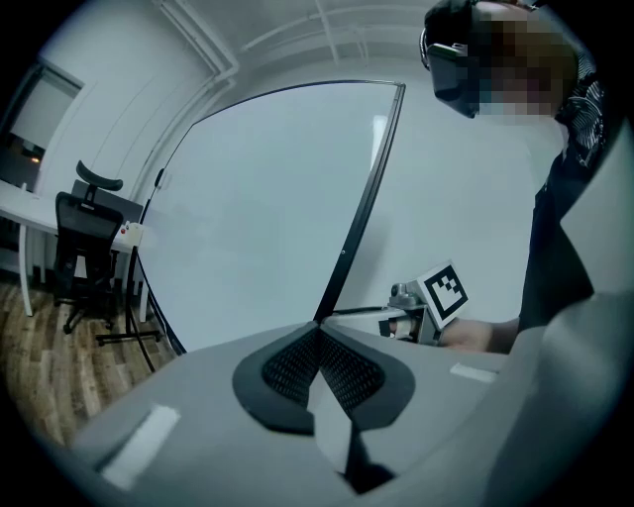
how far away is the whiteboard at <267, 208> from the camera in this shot 26.9 centimetres
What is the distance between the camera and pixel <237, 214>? 29.4 centimetres
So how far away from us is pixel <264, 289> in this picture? 24.0 centimetres
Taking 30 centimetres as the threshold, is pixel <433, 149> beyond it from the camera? yes
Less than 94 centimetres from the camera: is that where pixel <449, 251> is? yes
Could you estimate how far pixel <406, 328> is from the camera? 16.3 centimetres
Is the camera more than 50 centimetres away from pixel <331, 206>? no
